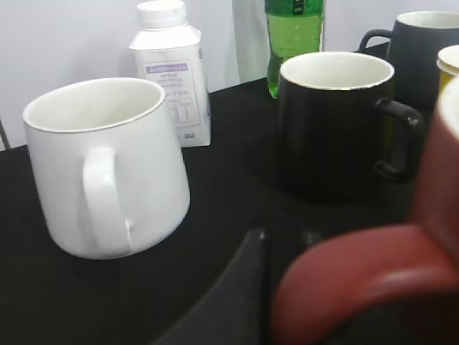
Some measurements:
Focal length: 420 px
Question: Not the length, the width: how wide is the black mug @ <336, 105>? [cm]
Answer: ~9.8 centimeters.

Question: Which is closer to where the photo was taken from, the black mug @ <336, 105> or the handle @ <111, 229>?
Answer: The handle.

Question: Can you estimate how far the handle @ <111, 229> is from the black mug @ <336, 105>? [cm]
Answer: ~15.1 centimeters.

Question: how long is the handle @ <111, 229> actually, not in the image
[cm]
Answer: ~5.6 centimeters.

